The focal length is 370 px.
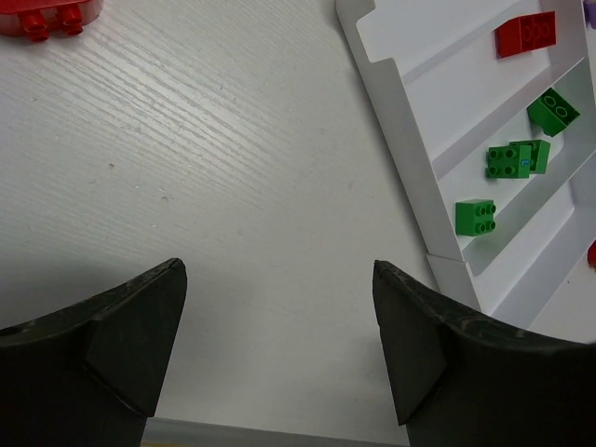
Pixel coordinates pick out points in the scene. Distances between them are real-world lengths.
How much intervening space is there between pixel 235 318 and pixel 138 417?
15.1cm

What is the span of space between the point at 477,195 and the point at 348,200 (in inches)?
6.42

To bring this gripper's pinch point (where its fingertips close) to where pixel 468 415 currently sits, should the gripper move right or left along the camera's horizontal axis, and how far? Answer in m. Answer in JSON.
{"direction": "right", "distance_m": 0.040}

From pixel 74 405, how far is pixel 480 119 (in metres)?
0.390

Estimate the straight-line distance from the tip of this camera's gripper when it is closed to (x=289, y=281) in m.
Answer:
0.127

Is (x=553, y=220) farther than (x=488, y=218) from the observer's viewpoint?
Yes

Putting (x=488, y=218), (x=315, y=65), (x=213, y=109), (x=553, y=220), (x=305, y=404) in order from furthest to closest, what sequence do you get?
(x=553, y=220) > (x=488, y=218) > (x=305, y=404) > (x=315, y=65) > (x=213, y=109)

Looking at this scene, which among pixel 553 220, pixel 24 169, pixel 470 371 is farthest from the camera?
pixel 553 220

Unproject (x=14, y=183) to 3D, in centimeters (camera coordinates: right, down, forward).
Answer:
(-14.0, -2.2, 18.4)

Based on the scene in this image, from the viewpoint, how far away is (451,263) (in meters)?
0.323

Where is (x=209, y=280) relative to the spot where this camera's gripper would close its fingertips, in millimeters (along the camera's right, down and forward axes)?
(-48, 19, 93)

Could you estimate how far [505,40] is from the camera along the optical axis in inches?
13.66

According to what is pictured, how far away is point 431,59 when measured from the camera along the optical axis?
12.32 inches

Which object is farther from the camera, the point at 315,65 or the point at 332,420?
the point at 332,420

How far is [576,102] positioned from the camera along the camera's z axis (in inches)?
16.15

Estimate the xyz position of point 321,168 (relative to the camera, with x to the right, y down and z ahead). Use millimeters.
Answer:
(23, -44, 275)

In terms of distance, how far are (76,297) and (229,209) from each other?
0.102 metres

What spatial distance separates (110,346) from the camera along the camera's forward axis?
8.9 cm

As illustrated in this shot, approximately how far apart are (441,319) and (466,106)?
0.320 meters

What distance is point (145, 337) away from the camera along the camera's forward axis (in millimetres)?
110

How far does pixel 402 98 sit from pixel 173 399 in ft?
0.856

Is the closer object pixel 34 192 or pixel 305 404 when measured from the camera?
pixel 34 192

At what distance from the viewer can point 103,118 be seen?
0.654 ft

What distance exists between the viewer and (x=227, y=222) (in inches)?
9.58

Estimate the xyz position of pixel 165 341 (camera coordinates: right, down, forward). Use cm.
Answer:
(-4.4, 4.0, 12.7)

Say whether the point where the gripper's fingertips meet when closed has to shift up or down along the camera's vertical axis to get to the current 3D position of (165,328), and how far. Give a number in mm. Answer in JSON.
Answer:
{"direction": "down", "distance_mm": 18}

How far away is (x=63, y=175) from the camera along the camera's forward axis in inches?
7.62
